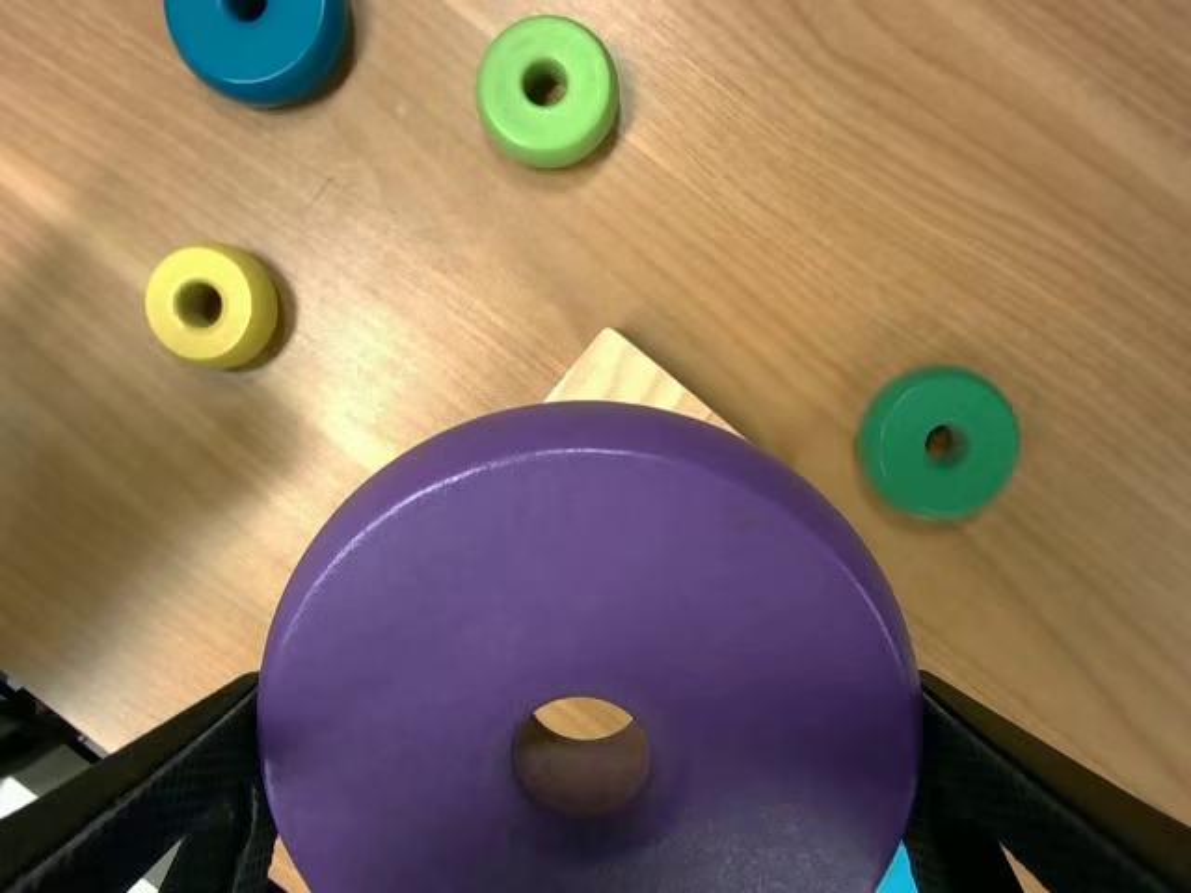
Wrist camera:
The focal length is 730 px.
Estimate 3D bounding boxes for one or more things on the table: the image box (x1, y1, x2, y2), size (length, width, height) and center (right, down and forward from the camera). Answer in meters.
- dark green ring: [858, 367, 1020, 519]; [0.056, 0.055, 0.020]; [0.128, -0.002, 0.278] m
- yellow ring: [145, 244, 277, 368]; [0.047, 0.044, 0.021]; [-0.149, -0.054, 0.282] m

